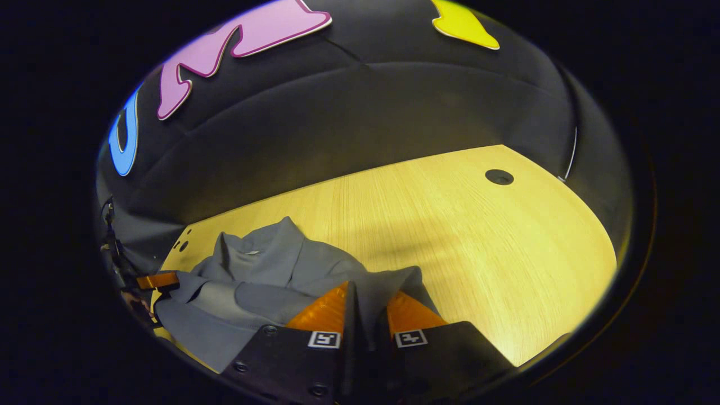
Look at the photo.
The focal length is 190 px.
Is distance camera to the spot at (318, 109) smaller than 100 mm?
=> No.
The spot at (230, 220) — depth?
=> Approx. 380 mm.
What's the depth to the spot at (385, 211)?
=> Approx. 269 mm.
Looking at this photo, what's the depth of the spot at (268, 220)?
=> Approx. 332 mm.
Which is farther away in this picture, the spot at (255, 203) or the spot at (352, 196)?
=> The spot at (255, 203).
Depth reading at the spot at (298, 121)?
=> Approx. 252 mm.
